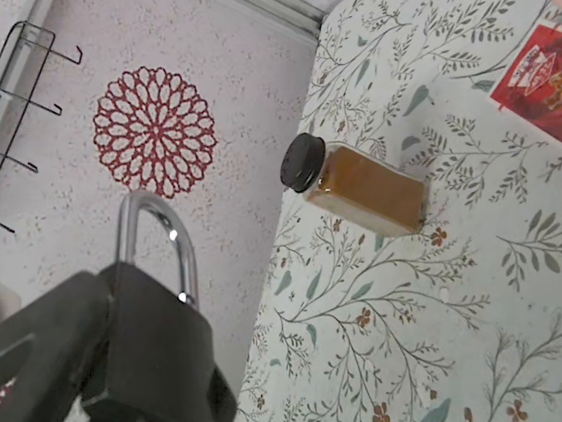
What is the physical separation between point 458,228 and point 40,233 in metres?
0.45

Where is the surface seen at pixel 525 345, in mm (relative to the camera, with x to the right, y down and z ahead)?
(129, 67, 359)

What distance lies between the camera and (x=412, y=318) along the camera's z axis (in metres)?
0.44

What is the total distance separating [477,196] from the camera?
425 mm

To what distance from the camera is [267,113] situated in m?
0.80

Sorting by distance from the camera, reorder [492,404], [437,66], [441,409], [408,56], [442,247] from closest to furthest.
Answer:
[492,404] → [441,409] → [442,247] → [437,66] → [408,56]

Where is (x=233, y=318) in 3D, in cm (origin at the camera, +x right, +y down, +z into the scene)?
(-6.7, 12.5, 73.1)

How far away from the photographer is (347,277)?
527 millimetres

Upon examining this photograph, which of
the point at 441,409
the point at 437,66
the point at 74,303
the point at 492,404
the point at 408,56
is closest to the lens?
the point at 74,303

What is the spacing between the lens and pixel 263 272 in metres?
0.76

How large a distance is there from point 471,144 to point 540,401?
17.5cm

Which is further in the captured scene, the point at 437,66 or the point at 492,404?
the point at 437,66

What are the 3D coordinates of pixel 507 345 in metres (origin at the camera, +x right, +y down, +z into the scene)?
(0.124, 0.070, 0.369)

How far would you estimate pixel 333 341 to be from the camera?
515 mm

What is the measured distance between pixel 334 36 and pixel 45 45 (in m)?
0.37

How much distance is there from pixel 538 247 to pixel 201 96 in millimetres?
491

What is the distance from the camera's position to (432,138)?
490 mm

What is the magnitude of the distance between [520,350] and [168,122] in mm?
495

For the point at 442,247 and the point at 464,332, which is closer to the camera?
the point at 464,332

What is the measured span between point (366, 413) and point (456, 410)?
8.4 centimetres

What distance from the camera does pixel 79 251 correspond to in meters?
0.64

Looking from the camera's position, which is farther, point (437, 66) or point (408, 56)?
point (408, 56)

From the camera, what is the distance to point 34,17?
2.066 feet
